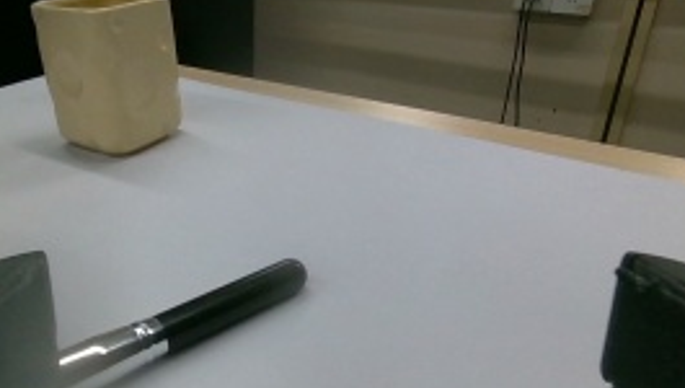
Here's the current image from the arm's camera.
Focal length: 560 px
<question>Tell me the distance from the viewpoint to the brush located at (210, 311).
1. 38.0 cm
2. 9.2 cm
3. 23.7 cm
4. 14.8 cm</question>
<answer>3</answer>
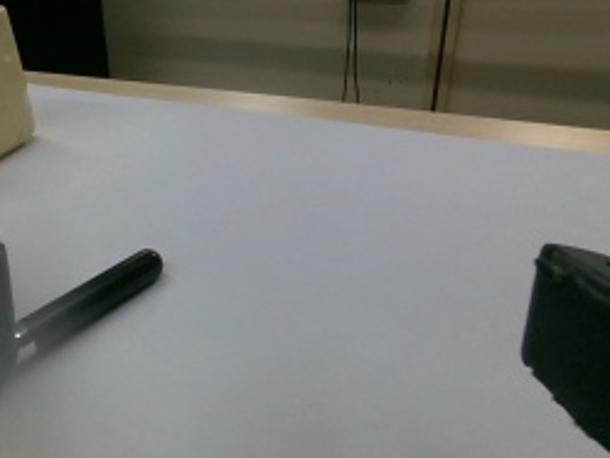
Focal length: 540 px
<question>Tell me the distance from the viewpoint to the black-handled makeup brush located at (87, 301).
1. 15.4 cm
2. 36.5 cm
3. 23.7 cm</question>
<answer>3</answer>
